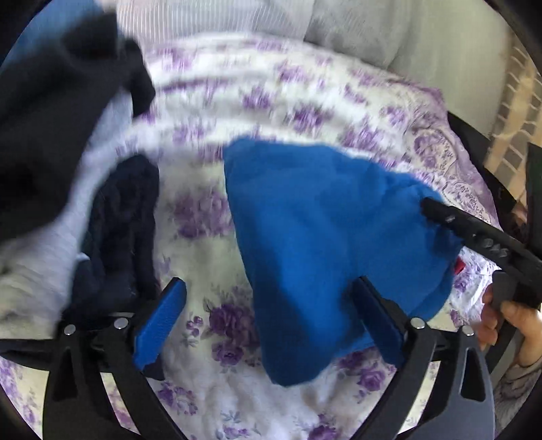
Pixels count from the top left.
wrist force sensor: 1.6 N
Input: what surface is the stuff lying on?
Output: white sheet with purple flowers
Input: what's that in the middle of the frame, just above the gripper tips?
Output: It's a bunched-up piece of plain blue fabric.
Input: The spot at pixel column 255, row 73 or the point at column 322, row 237: which one is farther away from the camera?
Output: The spot at pixel column 255, row 73 is more distant.
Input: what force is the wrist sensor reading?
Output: The wrist force sensor reads 1.6 N.
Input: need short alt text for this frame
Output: A gripper with black jaws reaches toward blue cloth on a purple floral sheet, with a hand at the right edge.
